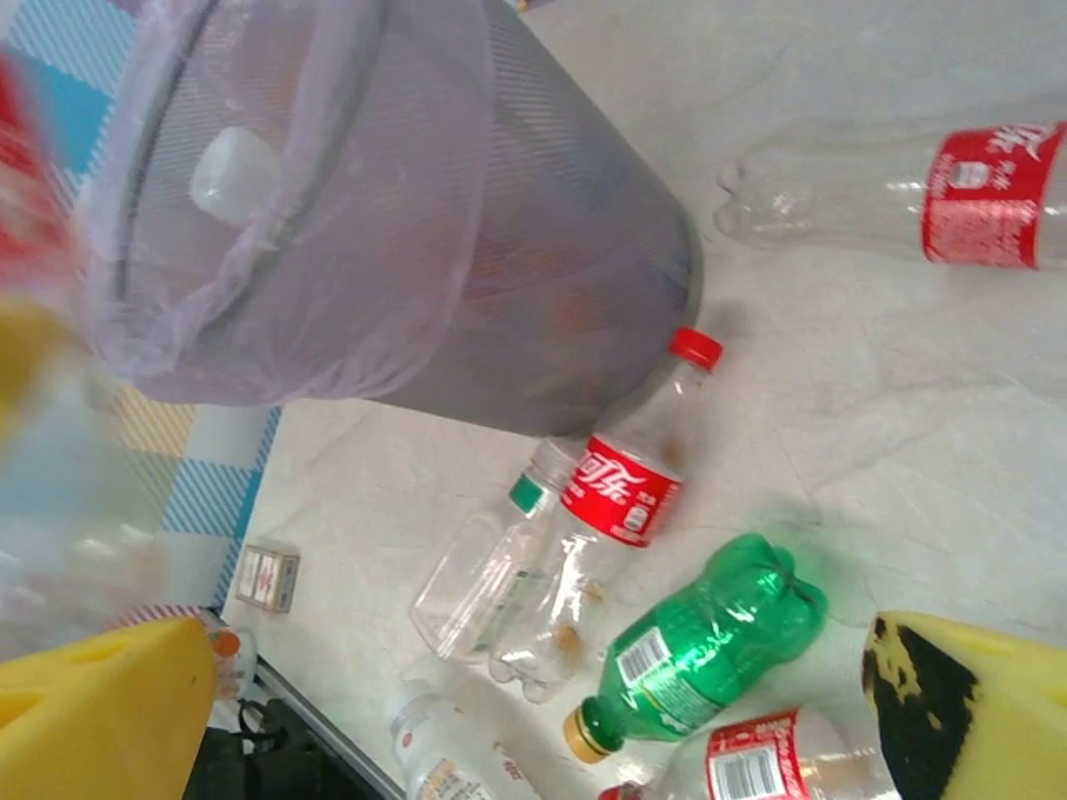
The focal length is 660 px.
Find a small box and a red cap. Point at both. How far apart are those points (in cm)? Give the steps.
Small box: pixel (269, 565), depth ≈ 67.7 cm
Red cap: pixel (691, 345), depth ≈ 38.2 cm
Difference in the image plane ≈ 41.6 cm
Depth difference = 67.7 − 38.2 = 29.5 cm
Distance = √(difference in the image plane² + depth difference²) = √(41.6² + 29.5²) = 51.0 cm
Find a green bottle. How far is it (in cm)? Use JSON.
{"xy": [746, 617], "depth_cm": 31.1}
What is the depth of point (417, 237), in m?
0.276
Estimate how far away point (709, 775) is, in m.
0.298
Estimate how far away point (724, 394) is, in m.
0.406
